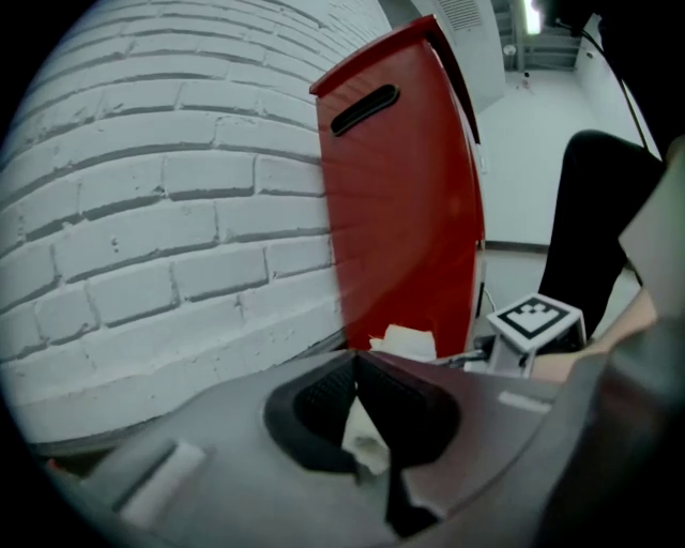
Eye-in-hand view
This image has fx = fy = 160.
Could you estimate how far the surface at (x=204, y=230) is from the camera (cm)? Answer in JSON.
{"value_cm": 15.7}

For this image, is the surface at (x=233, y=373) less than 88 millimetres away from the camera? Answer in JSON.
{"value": false}

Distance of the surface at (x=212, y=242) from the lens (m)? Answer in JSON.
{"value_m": 0.166}

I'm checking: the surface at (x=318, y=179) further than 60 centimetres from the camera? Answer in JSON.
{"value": false}

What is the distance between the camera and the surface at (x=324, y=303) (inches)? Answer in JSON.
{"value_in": 11.5}

